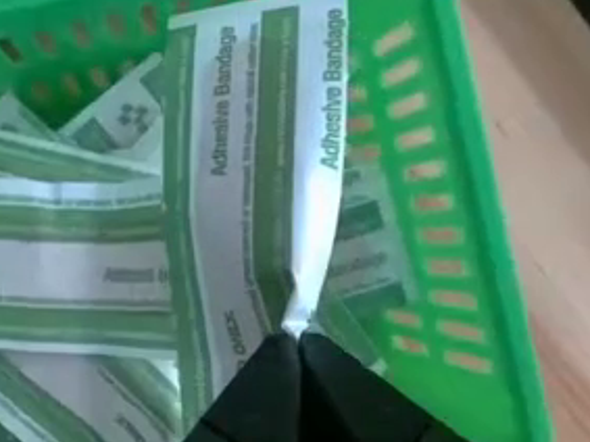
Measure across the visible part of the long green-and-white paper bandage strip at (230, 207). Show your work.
Actual size ~ 3.0 cm
Edge pixels: (169, 207), (338, 207)
Apparent size = 338 - 169 = 169 px
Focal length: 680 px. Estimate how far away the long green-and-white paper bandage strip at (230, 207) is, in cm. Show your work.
Distance = focal length * actual size / apparent size = 680 * 3.0 / 169 = 12.1 cm
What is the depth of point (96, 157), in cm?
13.3
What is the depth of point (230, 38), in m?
0.117
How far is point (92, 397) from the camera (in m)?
0.130
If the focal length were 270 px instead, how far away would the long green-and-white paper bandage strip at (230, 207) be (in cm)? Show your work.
Distance = focal length * actual size / apparent size = 270 * 3.0 / 169 = 4.8 cm
